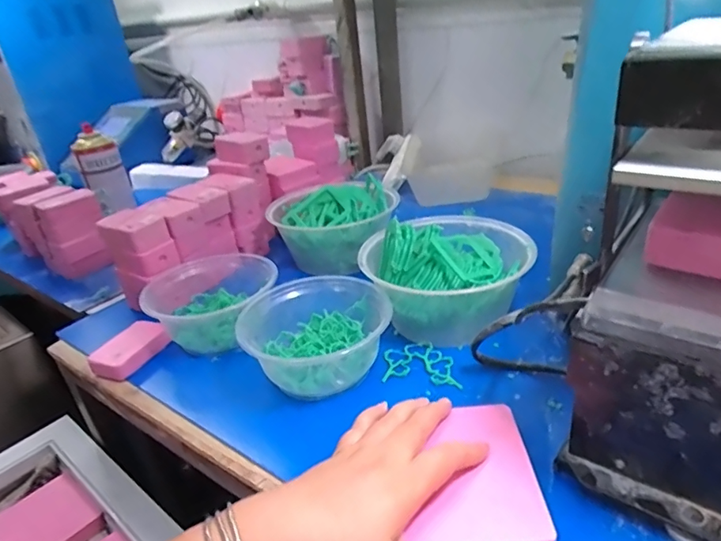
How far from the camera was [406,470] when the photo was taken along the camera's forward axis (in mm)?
302

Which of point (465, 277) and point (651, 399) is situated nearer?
point (651, 399)

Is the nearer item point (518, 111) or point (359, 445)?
point (359, 445)

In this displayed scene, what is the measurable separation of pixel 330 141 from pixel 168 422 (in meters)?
0.478

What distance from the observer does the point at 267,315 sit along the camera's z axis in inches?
19.11

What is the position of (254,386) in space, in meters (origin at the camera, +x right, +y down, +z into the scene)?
(-0.099, 0.108, 0.469)

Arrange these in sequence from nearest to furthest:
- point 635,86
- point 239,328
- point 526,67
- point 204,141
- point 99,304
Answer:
point 635,86, point 239,328, point 99,304, point 526,67, point 204,141

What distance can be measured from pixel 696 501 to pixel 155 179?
1.059 meters

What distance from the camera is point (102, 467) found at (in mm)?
630

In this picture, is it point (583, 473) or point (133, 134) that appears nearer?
point (583, 473)

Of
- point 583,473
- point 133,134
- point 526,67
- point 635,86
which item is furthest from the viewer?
point 133,134

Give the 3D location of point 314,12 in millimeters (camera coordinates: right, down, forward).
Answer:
(-94, -527, 1031)

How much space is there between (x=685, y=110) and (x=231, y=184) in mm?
532

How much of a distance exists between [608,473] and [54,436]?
2.125 ft

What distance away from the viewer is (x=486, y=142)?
0.899 metres

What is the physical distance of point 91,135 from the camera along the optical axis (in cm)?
77.5

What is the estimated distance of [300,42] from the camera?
94.9cm

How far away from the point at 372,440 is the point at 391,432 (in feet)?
0.049

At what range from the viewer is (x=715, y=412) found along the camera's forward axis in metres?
0.262

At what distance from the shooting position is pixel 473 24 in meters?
0.832

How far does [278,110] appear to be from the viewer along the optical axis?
3.618ft

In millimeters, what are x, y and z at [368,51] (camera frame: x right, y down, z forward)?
(14, -405, 934)
